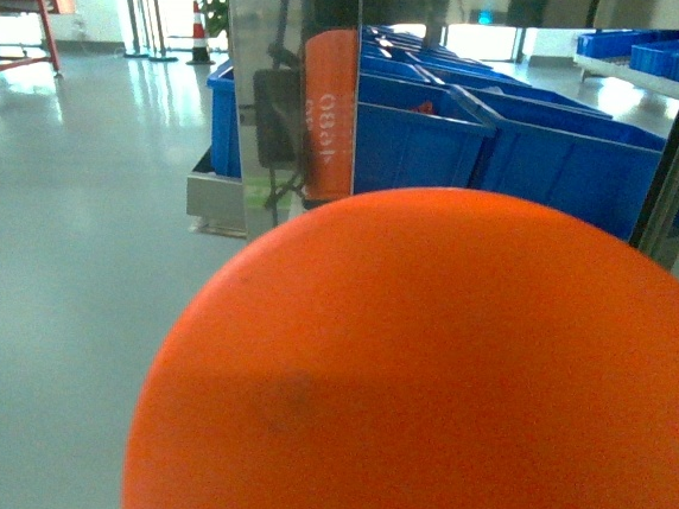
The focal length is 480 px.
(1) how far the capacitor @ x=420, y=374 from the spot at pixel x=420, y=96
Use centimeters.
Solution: ~110.3 centimetres
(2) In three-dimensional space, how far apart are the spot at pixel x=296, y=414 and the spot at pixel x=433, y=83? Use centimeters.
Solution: ~126.5 centimetres
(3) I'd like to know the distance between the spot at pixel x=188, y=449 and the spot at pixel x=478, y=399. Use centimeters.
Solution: ~4.0 centimetres
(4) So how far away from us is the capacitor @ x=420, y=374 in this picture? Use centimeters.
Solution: ~6.5 centimetres
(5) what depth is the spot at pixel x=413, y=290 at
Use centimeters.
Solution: ~7.1 centimetres
